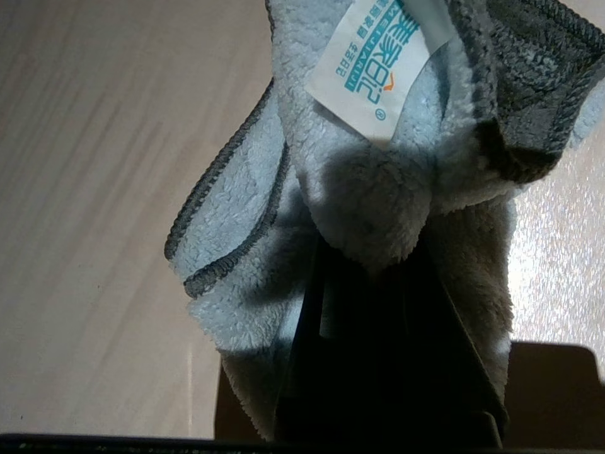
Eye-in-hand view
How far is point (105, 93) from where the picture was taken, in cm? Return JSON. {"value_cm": 15.1}
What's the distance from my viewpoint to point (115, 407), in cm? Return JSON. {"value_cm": 15.4}
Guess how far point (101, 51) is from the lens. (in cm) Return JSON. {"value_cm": 15.2}
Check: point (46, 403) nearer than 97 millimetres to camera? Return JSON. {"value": false}
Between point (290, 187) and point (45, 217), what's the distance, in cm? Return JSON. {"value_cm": 10.0}
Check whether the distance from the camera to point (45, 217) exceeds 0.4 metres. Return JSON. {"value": false}
